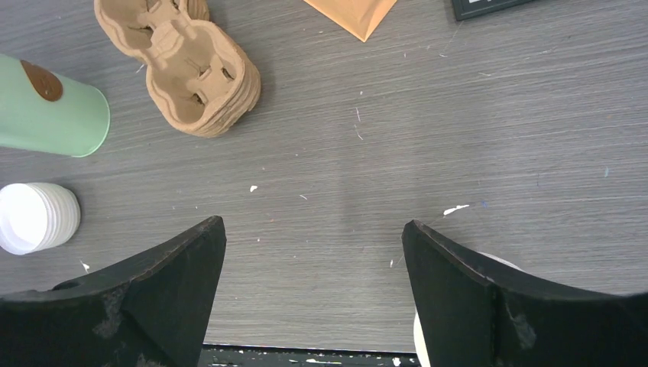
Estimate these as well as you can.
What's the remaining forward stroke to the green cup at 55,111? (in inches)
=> Around 9.4 in.
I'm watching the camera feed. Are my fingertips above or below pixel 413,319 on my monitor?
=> Above.
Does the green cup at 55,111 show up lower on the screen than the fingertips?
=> No.
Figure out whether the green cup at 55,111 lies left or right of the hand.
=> Left.
